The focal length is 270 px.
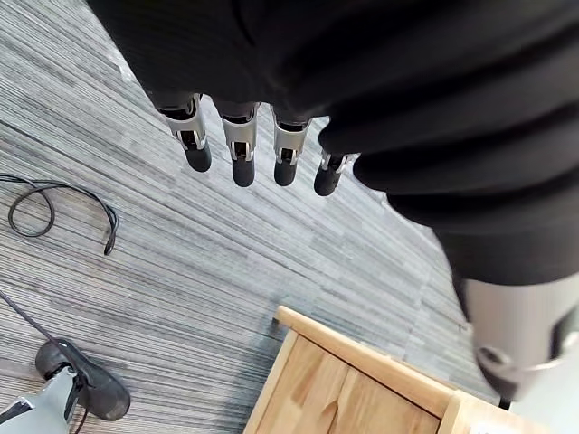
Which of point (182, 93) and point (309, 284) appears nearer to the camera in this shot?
point (182, 93)

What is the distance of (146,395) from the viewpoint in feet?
1.824

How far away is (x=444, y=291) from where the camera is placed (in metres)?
1.132

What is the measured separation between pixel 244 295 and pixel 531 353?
2.044 feet

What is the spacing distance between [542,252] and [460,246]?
18mm

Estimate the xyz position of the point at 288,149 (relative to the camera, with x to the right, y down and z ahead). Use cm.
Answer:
(-0.4, -4.6, 16.4)

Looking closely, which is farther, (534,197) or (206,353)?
(206,353)

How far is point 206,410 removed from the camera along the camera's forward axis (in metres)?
0.619

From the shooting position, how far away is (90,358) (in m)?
0.511

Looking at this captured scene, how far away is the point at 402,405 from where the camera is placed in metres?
0.436

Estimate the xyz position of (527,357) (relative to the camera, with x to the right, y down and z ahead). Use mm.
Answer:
(82, 46, 94)

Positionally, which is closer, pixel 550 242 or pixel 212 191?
pixel 550 242

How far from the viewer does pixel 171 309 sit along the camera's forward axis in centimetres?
58.2

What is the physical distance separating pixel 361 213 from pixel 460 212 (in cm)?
82.7

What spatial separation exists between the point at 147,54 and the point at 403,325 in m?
1.094

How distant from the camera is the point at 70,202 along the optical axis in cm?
49.5

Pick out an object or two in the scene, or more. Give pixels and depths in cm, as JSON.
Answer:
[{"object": "wooden cabinet", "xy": [362, 389], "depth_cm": 50.4}]

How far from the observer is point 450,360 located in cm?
115.2
